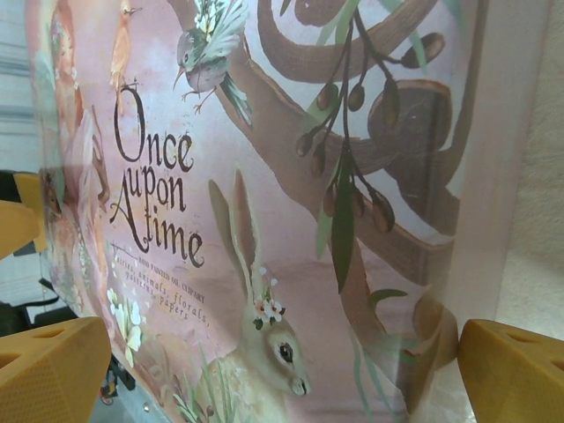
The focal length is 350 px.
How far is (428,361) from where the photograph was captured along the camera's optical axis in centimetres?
7.1

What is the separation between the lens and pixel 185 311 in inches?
4.56

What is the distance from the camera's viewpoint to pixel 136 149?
0.126 meters

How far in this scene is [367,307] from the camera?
72mm

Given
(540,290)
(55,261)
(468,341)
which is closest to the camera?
(468,341)

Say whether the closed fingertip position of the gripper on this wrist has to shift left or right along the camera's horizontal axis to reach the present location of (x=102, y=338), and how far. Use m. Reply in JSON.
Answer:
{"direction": "left", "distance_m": 0.049}

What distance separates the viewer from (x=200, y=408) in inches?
4.57

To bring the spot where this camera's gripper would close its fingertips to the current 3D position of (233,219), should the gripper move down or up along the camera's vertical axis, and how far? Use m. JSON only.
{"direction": "up", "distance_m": 0.031}

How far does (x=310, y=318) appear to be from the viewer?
3.21 inches

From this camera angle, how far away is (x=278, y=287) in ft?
0.283

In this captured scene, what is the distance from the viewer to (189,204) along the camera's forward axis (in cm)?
10.7

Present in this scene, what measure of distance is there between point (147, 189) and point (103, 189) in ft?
0.135

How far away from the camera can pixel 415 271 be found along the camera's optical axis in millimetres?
66

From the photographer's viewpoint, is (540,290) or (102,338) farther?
(540,290)

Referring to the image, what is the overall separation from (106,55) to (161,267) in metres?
0.084

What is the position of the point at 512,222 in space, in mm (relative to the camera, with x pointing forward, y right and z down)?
(118, 79, 4)

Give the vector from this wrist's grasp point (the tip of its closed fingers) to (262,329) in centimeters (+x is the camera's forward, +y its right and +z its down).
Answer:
(-0.3, -0.5, -0.2)

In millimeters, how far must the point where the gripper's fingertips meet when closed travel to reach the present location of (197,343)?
35

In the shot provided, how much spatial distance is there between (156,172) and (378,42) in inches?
3.25

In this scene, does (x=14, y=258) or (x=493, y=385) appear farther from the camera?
(x=14, y=258)

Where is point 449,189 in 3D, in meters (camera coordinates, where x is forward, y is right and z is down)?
(0.064, 0.031, -0.004)

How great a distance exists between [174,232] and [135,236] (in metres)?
0.031

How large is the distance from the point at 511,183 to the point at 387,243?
6.9 cm

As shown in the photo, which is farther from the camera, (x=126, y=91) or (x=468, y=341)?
(x=126, y=91)

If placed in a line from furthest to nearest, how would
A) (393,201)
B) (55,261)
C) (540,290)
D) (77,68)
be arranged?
(55,261), (77,68), (540,290), (393,201)

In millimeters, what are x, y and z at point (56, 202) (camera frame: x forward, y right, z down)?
(202, -131, -4)
